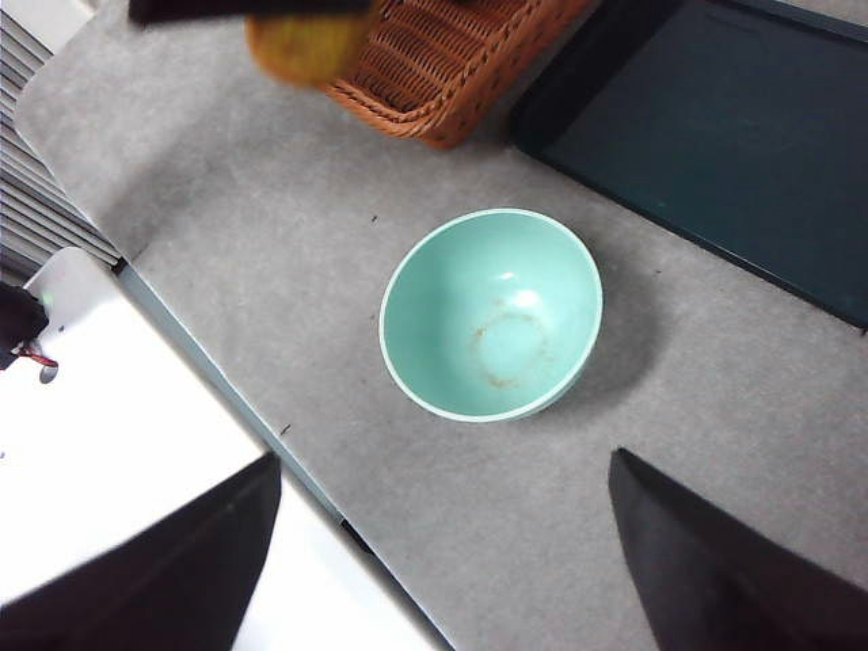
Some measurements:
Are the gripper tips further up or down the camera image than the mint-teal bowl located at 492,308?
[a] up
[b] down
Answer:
[b] down
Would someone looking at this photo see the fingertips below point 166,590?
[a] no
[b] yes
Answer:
[a] no
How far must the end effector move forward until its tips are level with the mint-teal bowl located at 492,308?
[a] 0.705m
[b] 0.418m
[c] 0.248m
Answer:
[c] 0.248m
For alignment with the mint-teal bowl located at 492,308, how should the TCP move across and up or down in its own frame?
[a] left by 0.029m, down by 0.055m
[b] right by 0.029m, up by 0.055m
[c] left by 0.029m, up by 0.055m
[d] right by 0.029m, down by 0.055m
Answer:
[d] right by 0.029m, down by 0.055m
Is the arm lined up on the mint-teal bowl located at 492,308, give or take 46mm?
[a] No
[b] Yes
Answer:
[a] No
